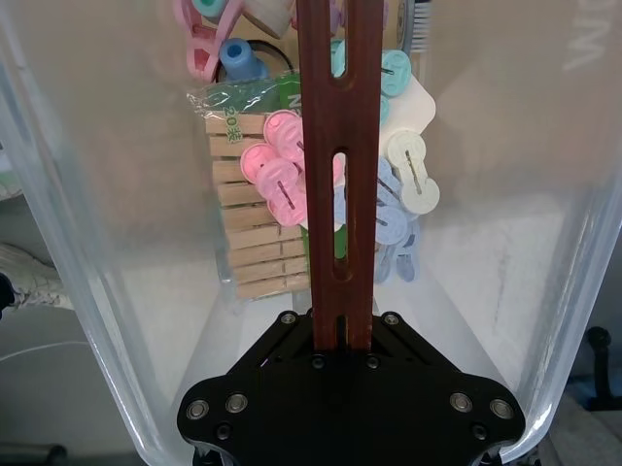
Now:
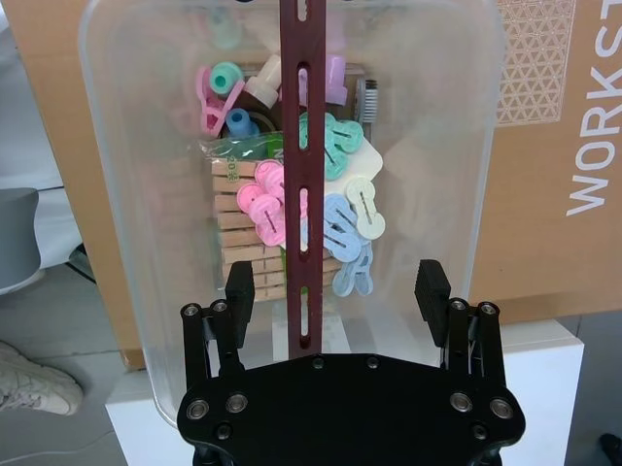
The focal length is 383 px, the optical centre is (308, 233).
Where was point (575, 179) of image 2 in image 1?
[580, 24]
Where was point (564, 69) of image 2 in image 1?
out of view
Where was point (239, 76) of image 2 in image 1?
out of view
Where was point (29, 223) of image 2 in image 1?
out of view
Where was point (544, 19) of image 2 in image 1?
out of view
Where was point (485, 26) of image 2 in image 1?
out of view
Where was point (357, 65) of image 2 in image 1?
out of view
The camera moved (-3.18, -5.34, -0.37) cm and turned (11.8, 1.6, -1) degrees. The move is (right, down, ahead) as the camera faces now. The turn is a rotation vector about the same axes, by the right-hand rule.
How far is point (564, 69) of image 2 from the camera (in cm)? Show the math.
Match in image 1: out of view, so can't triangulate
Depth by eye ≈ 33.0 cm
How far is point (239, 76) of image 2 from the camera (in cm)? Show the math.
Match in image 1: out of view, so can't triangulate
Depth by eye ≈ 29.0 cm
